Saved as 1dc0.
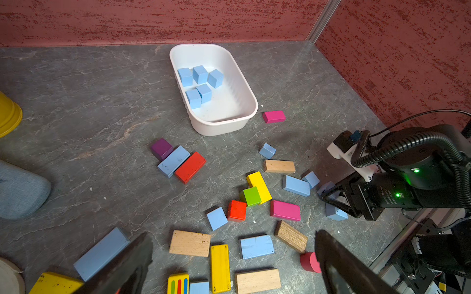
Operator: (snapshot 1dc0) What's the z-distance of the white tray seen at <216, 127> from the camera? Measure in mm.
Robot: About 345mm.
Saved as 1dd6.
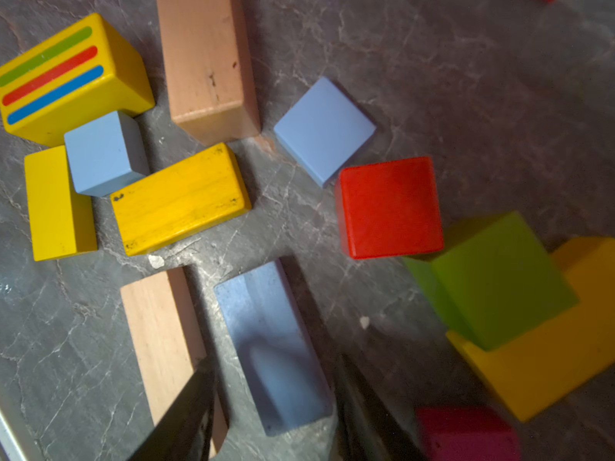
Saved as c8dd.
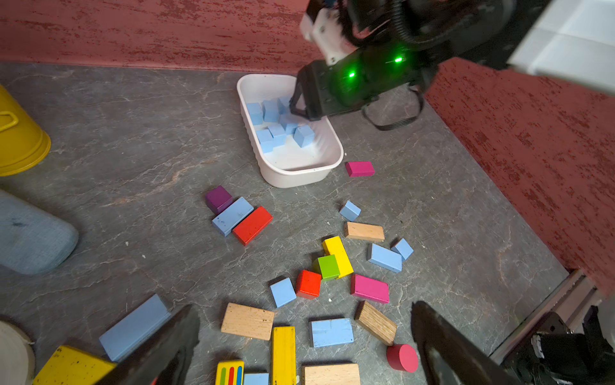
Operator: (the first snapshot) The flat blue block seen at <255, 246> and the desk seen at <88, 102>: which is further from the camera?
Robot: The desk.
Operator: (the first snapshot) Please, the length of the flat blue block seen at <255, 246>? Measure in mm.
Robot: About 59mm.
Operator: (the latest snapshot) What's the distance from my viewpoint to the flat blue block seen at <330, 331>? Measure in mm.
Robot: About 299mm.
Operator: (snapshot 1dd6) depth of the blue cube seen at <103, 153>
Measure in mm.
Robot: About 120mm.
